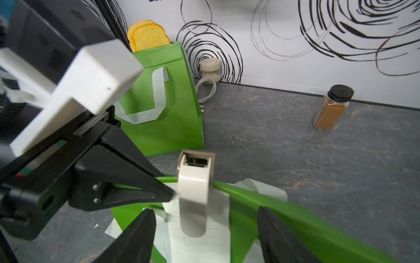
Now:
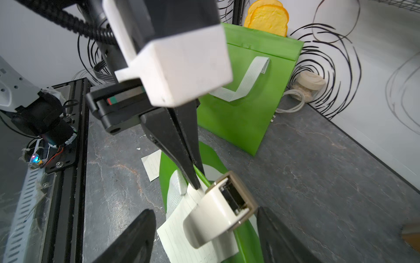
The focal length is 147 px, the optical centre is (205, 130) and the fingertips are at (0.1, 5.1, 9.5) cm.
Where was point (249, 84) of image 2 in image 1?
[162, 95]
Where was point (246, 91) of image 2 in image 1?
[163, 102]
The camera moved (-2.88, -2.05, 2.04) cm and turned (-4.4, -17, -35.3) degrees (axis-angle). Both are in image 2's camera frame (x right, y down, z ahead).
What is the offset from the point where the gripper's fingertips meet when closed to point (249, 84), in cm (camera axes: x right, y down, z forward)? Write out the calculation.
Same point in image 1: (162, 95)
Lens distortion: small, but non-square pixels can throw off triangulation
Estimated depth ~ 30.2 cm
Right of the camera ~ 9.1 cm
Down from the camera ~ -8.8 cm
From the fingertips = (right, down, depth) - fingertips = (9.1, -8.8, 30.2) - (0.1, 5.1, 9.5) = (9.0, -13.9, 20.7) cm
Is that point where the fingertips would close? no
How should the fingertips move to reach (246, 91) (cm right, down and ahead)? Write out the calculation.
Same point in image 1: (163, 102)
Lens distortion: small, but non-square pixels can throw off triangulation
Estimated depth ~ 31.1 cm
Right of the camera ~ 8.6 cm
Down from the camera ~ -7.8 cm
From the fingertips = (right, down, depth) - fingertips = (8.6, -7.8, 31.1) - (0.1, 5.1, 9.5) = (8.5, -12.9, 21.6) cm
Is that point where the fingertips would close? no
